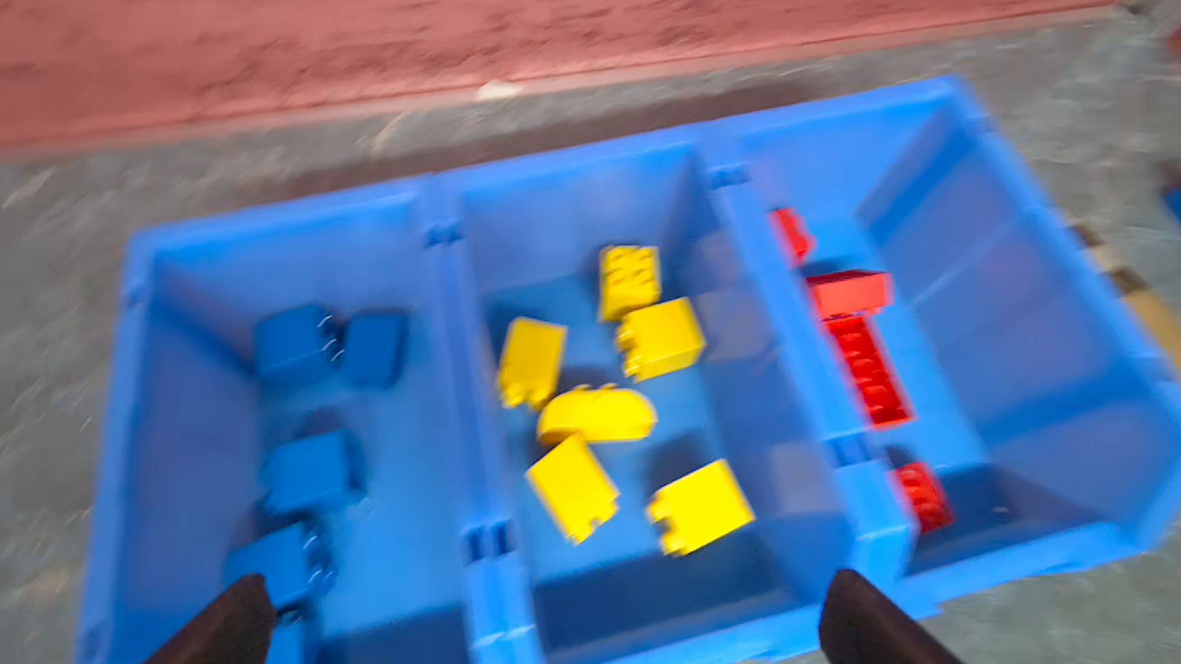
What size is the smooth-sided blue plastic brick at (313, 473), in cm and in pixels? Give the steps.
Real size ~ 5.0 cm
Endpoints: (261, 484), (353, 466)
Apparent size = sqrt((353 - 261)**2 + (484 - 466)**2) = 94 px
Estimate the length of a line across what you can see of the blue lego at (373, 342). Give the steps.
Real size ~ 4.4 cm
Endpoints: (369, 386), (377, 312)
Apparent size = sqrt((377 - 369)**2 + (386 - 312)**2) = 74 px
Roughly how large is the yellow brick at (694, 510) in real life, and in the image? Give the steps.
Real size ~ 4.4 cm
Endpoints: (663, 527), (739, 488)
Apparent size = sqrt((739 - 663)**2 + (527 - 488)**2) = 85 px
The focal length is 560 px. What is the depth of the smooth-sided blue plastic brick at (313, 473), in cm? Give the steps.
Distance = focal length * real size / apparent size = 560 * 5.0 / 94 = 29.8 cm
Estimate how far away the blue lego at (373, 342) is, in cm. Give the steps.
Distance = focal length * real size / apparent size = 560 * 4.4 / 74 = 33.3 cm
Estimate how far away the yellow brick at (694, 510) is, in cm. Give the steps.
Distance = focal length * real size / apparent size = 560 * 4.4 / 85 = 29.0 cm
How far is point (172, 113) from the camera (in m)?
0.473
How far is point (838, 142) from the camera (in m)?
0.327
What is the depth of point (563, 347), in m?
0.366
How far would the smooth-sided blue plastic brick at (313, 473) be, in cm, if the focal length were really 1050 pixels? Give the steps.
Distance = focal length * real size / apparent size = 1050 * 5.0 / 94 = 55.9 cm
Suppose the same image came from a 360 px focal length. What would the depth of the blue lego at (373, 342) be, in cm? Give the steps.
Distance = focal length * real size / apparent size = 360 * 4.4 / 74 = 21.4 cm
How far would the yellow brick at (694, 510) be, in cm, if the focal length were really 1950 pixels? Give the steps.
Distance = focal length * real size / apparent size = 1950 * 4.4 / 85 = 100.9 cm
